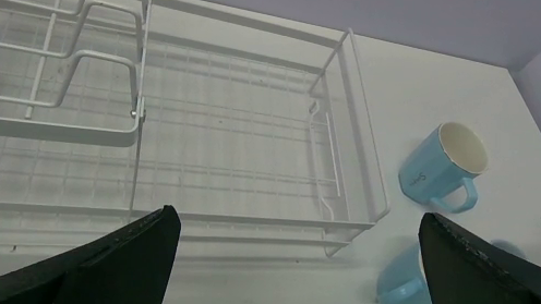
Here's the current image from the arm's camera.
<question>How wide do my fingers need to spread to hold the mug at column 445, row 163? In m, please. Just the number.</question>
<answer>0.095</answer>
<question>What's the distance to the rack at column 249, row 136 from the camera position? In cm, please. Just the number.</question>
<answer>55.8</answer>
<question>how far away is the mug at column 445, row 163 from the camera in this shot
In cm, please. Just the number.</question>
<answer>53.8</answer>
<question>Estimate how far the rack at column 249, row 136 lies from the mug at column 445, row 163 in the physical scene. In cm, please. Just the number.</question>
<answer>25.4</answer>
